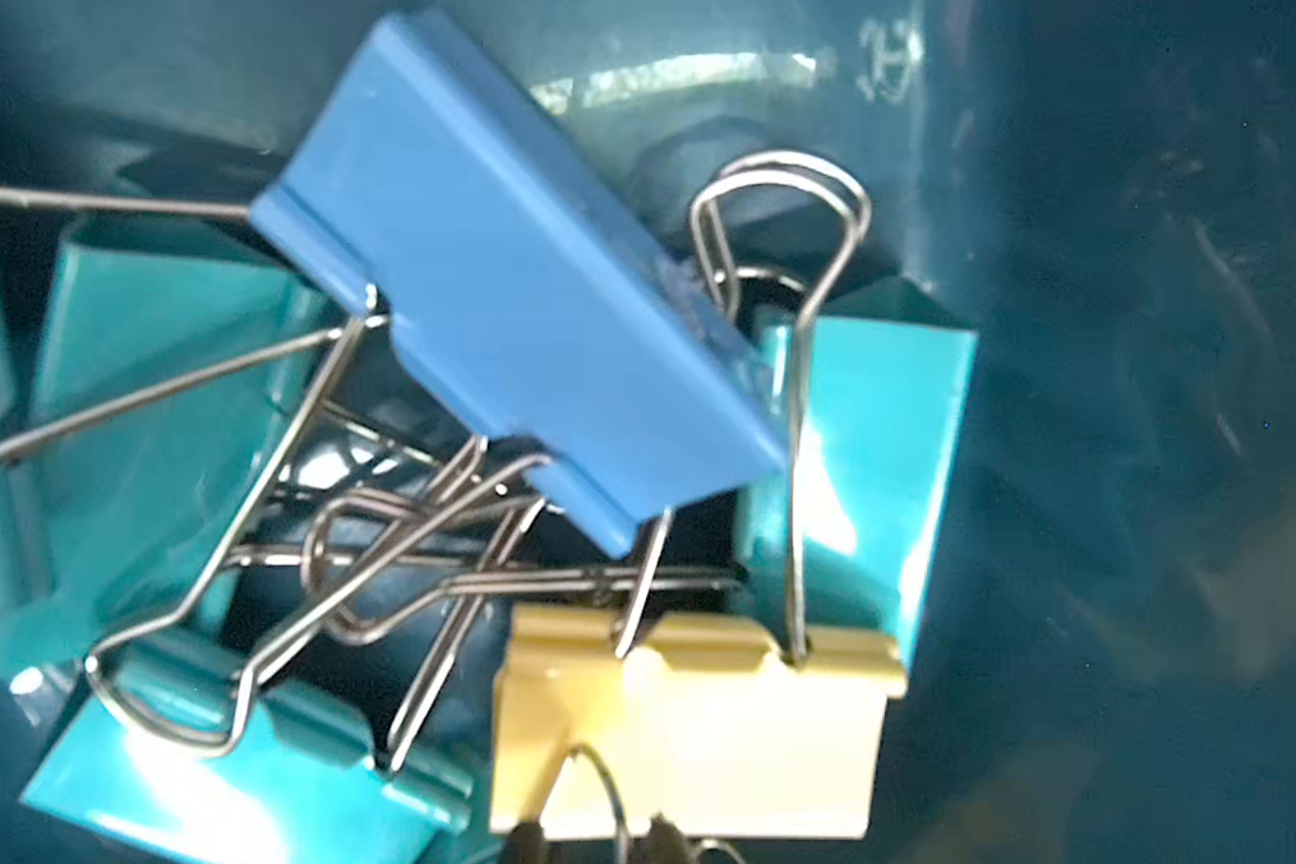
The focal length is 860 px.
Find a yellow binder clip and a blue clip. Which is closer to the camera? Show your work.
Yellow binder clip: at (697, 743), depth ≈ 10.8 cm
Blue clip: at (527, 280), depth ≈ 7.7 cm
Compare the depths: 7.7 < 10.8
Closer: blue clip
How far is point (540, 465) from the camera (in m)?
0.090
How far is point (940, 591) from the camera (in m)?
0.134
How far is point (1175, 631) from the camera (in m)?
0.095
